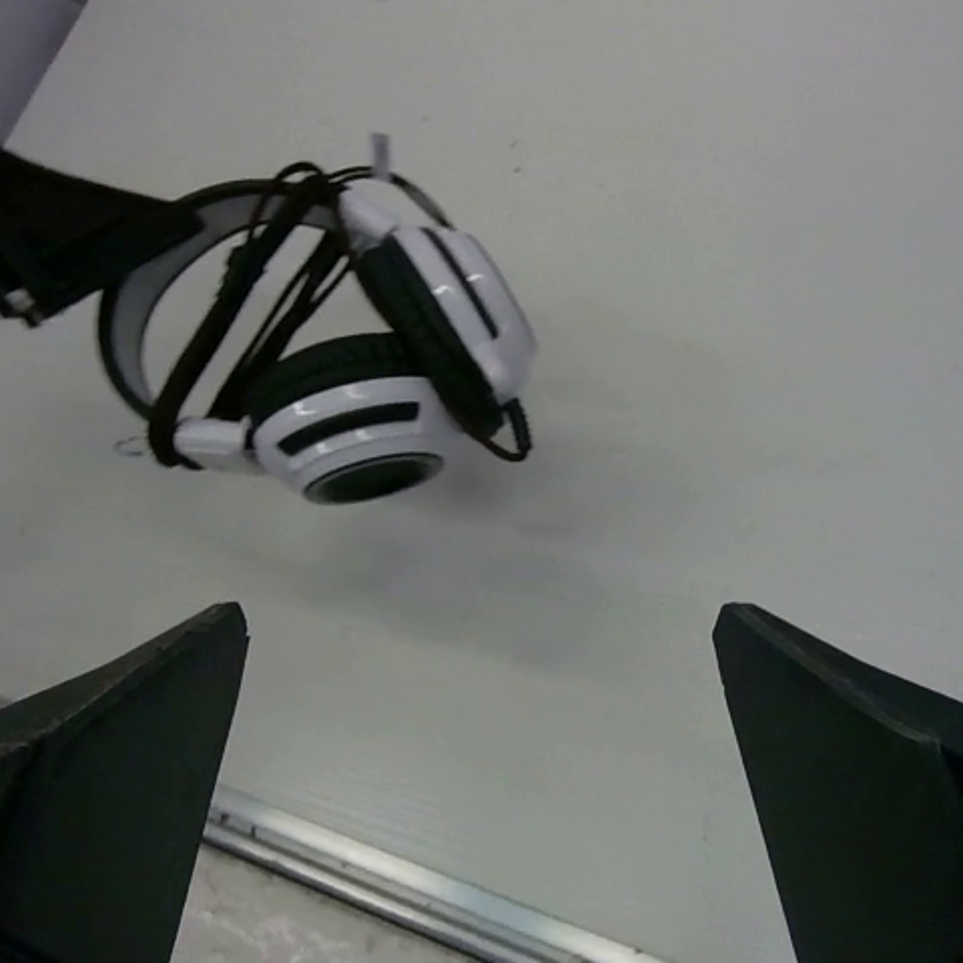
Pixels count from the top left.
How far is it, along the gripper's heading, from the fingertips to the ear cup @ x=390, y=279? Along where the gripper points, the separation between its tips and the ear cup @ x=390, y=279 is 8 in.
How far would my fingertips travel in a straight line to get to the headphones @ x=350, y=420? From the fingertips, the distance to the headphones comes to 7 in.
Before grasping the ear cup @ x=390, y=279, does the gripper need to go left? Yes.
